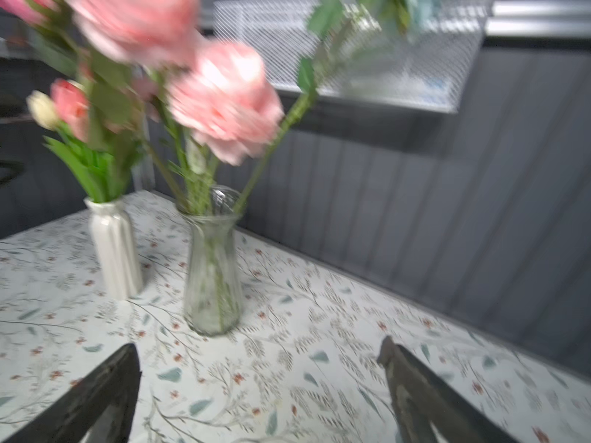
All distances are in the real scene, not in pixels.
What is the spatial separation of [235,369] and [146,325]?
0.550 ft

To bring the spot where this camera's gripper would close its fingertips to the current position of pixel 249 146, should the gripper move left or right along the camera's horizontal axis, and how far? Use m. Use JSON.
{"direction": "left", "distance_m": 0.023}

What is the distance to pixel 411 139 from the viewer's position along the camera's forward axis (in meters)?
0.459

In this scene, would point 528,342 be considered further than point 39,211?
No

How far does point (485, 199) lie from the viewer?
448 millimetres

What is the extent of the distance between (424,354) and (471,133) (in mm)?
341

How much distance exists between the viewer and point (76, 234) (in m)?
0.545

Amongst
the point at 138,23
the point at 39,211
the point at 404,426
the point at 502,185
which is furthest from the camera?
the point at 39,211

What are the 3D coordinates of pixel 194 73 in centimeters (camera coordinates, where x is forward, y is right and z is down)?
(15.3, -6.7, -9.0)

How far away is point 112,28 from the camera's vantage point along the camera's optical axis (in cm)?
12.4

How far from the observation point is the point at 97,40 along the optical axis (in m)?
0.131

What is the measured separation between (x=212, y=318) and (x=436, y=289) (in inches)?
17.19

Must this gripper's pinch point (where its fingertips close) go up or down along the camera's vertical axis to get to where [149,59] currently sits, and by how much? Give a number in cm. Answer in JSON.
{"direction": "up", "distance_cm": 14.3}

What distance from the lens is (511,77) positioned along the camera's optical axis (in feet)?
1.259

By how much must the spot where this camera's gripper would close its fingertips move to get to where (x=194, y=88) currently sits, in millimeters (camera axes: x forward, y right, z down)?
(57, -55, -129)

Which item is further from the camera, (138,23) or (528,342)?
(528,342)

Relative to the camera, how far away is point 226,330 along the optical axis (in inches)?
15.53

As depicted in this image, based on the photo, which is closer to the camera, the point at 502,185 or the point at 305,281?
the point at 502,185

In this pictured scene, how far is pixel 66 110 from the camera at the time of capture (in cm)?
25.7

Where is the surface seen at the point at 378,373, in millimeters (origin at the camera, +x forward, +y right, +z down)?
(401, 122, 217)

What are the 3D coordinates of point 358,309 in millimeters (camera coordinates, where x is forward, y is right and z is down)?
(506, 119, 161)

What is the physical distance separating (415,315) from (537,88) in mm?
382

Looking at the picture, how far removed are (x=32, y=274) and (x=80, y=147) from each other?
12.64 inches

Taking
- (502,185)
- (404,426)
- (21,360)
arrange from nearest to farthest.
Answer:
1. (404,426)
2. (21,360)
3. (502,185)

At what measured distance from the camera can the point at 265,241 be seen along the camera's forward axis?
65.1cm

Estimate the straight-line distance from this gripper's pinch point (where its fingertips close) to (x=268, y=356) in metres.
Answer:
0.331

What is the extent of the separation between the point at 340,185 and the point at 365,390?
1.124ft
